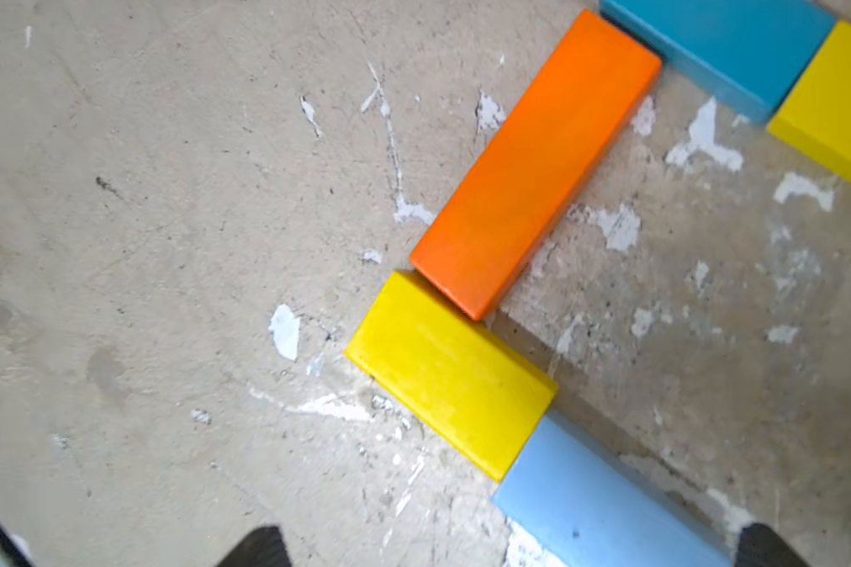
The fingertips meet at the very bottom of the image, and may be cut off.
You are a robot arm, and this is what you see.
How far are the fingers' ends from the light-blue rectangular matte block? I need it in inches. 2.8 inches
